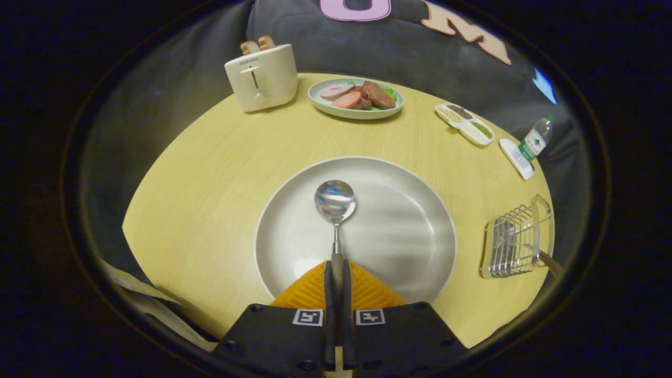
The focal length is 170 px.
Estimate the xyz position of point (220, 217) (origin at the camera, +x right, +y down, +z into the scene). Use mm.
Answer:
(-166, 34, 197)

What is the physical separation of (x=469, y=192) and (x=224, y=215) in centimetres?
36.9

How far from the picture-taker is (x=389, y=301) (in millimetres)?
79

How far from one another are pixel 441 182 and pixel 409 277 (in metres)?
0.17

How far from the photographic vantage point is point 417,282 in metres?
0.15

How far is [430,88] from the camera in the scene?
43.1 centimetres

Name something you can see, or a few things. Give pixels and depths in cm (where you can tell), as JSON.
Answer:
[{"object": "water bottle", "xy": [536, 139]}, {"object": "divided condiment tray", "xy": [464, 123], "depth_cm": 30.5}, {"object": "yellow table", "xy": [210, 173], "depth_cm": 23.4}, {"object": "big pale plate", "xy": [420, 273], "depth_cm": 15.4}]

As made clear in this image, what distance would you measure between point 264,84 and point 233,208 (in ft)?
0.93

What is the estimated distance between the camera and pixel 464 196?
0.712 ft

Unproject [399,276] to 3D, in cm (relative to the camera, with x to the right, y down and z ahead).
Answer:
(6.4, 9.9, 15.7)

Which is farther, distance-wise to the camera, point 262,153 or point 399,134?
point 399,134

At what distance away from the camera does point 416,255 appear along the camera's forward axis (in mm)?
167

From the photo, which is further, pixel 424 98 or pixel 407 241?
pixel 424 98

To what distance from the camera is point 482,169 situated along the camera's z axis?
248mm

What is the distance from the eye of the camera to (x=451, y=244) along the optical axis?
15.3cm

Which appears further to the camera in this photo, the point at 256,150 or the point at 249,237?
the point at 256,150

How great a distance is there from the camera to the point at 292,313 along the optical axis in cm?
6.2

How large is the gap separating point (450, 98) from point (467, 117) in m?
0.20
